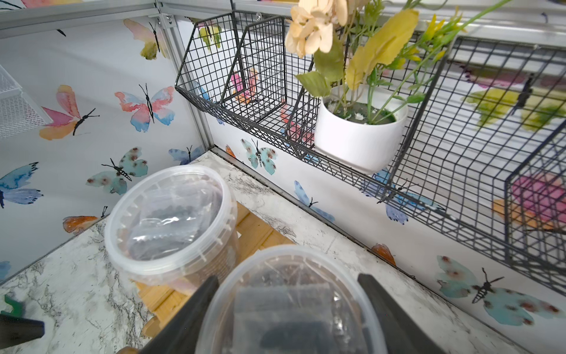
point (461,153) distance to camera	10.9 inches
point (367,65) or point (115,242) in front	point (115,242)
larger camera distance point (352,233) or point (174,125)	point (174,125)
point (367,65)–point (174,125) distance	24.9 inches
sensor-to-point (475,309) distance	14.4 inches
